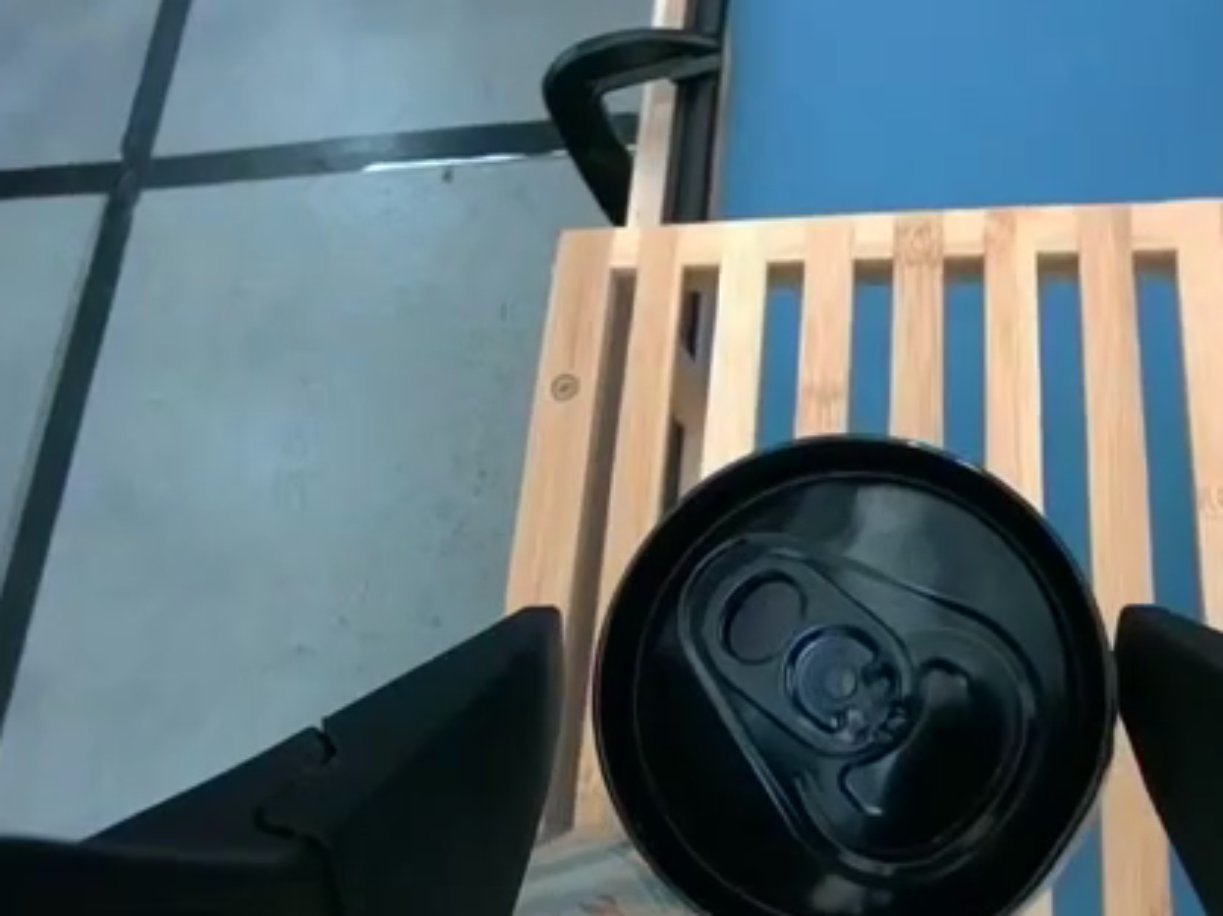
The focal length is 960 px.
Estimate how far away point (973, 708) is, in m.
0.10
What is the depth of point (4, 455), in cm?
157.3
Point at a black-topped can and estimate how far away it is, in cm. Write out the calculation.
Position in the image: (856, 681)
Edge pixels: (620, 584), (1087, 817)
Apparent span = √((1087 - 620)² + (817 - 584)²) = 522 px
Actual span ≈ 5.6 cm
Distance = focal length · actual span / apparent span = 960 · 5.6 / 522 = 10.3 cm
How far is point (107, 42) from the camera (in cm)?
184.8
